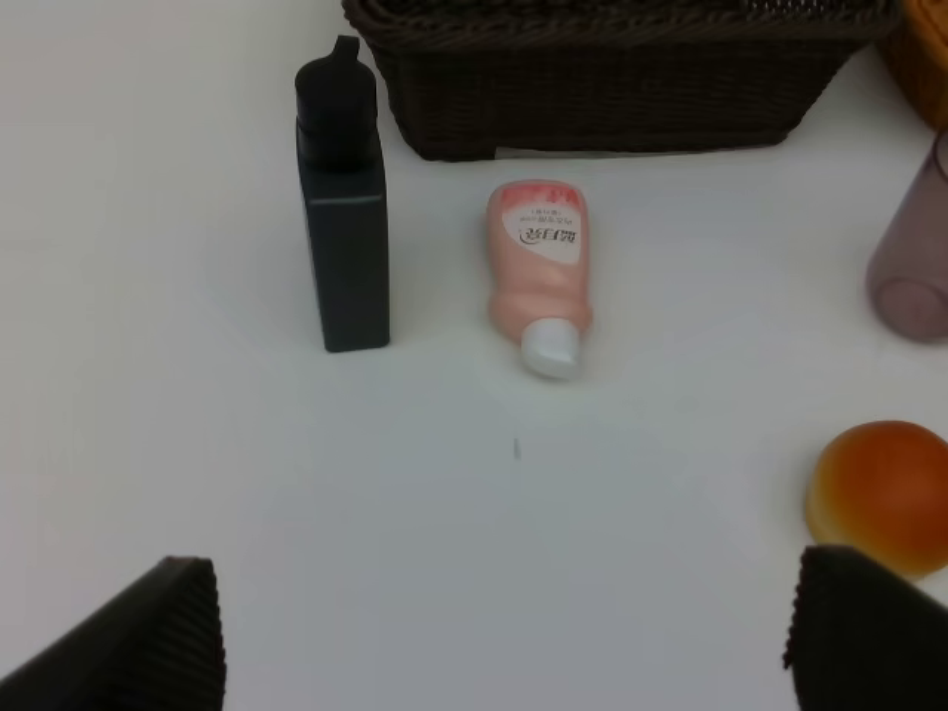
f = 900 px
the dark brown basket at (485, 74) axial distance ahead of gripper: 39 cm
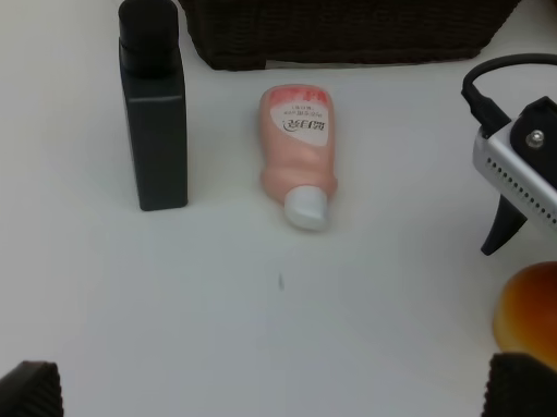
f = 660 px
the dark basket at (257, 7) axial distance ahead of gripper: 39 cm
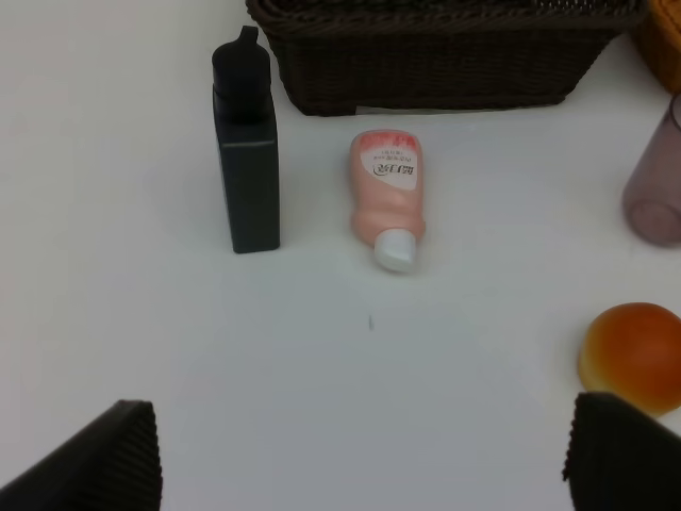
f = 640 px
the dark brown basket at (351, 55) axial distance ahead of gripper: 39 cm
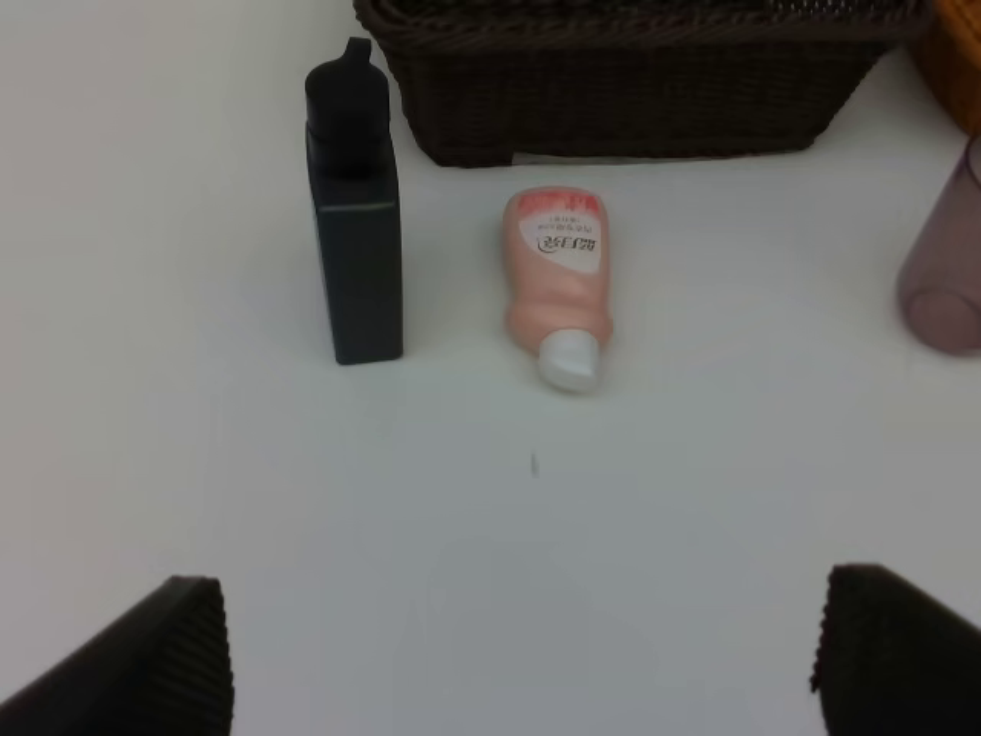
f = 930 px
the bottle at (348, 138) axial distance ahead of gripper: 26 cm
